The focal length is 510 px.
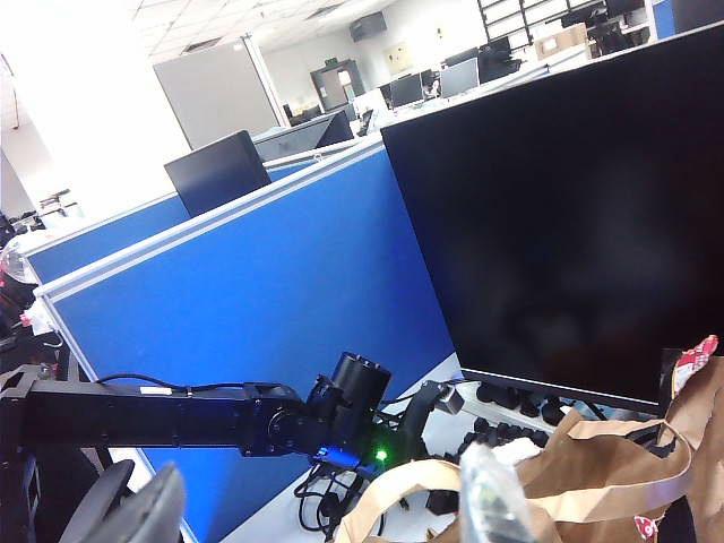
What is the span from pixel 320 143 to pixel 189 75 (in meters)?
1.824

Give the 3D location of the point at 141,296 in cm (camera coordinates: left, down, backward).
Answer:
(30.7, 3.7, -70.1)

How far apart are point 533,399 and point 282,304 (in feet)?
1.349

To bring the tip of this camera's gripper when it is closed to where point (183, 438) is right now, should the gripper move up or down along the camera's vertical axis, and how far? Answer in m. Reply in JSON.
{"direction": "down", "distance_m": 0.130}

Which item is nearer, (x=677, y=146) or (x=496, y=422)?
(x=677, y=146)

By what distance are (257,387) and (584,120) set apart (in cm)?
42.4

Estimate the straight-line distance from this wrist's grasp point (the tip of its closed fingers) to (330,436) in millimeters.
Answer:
483

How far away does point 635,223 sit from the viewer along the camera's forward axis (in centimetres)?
46.1

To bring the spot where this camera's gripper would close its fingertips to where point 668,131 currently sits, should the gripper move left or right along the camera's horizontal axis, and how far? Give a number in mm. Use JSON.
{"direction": "right", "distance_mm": 246}

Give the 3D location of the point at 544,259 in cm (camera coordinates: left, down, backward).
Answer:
(-18.6, -1.1, -54.4)

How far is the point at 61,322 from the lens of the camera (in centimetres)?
65.1

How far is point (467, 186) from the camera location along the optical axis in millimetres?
567

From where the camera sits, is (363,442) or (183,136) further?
(183,136)

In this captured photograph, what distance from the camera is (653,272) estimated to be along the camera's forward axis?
1.547ft

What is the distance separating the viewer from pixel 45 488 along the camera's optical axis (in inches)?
45.97

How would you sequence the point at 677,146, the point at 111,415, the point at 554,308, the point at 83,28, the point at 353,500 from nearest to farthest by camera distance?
the point at 677,146, the point at 111,415, the point at 554,308, the point at 353,500, the point at 83,28

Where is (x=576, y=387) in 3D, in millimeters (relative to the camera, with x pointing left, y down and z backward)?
(-242, 137, -602)

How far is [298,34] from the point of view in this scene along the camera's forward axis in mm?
5987

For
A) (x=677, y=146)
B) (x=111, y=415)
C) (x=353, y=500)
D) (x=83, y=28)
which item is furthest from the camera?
(x=83, y=28)

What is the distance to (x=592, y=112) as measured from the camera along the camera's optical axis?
0.441 m

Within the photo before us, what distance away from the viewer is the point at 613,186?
458mm

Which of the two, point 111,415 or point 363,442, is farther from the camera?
point 363,442

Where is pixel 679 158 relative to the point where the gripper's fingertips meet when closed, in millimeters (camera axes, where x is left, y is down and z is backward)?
(-256, -126, -316)

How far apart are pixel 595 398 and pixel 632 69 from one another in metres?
0.359

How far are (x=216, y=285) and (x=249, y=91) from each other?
2.515 metres

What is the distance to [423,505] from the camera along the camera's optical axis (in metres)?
0.722

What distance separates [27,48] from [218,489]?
255.0cm
